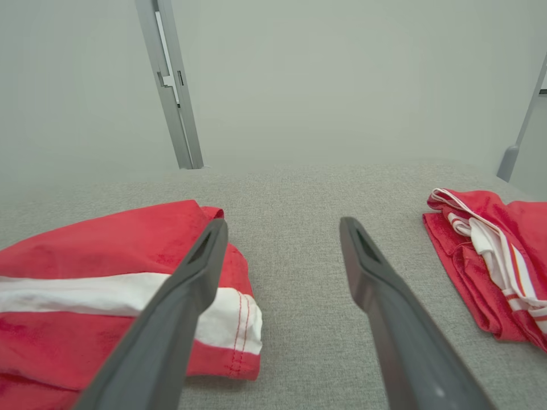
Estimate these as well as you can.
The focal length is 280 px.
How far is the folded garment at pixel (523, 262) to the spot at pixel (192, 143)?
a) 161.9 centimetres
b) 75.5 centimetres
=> b
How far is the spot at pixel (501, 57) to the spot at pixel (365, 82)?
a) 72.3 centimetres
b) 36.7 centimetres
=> b
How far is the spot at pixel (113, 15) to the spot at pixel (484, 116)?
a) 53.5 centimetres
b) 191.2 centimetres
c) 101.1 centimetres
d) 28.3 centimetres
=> c
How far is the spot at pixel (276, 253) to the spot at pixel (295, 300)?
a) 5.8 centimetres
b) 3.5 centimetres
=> a
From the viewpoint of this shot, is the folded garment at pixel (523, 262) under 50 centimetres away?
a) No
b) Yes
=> b
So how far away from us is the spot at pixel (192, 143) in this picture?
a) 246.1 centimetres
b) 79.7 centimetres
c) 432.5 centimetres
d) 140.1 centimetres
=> b
